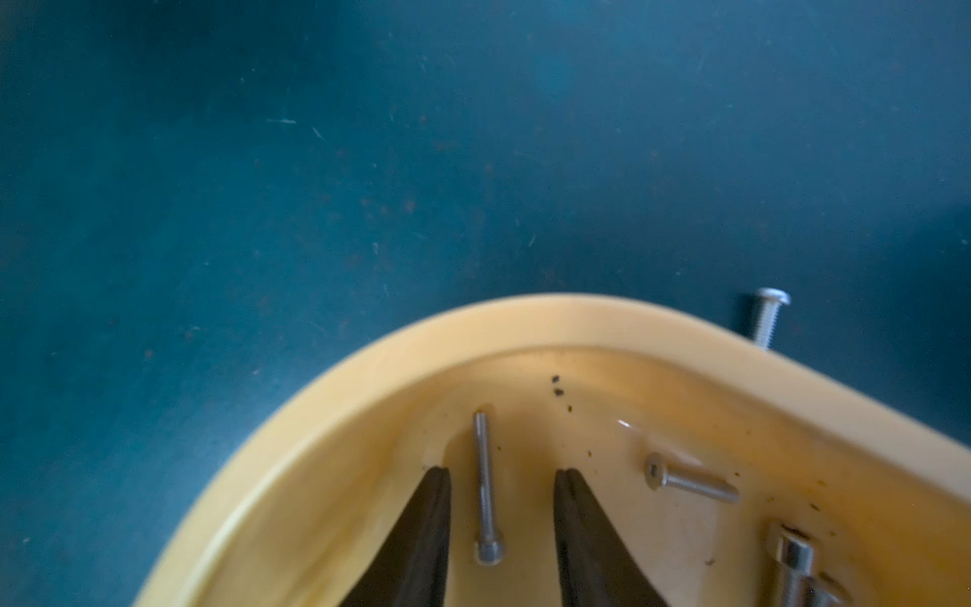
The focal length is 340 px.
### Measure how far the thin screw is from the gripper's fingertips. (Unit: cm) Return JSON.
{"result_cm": 0.3}

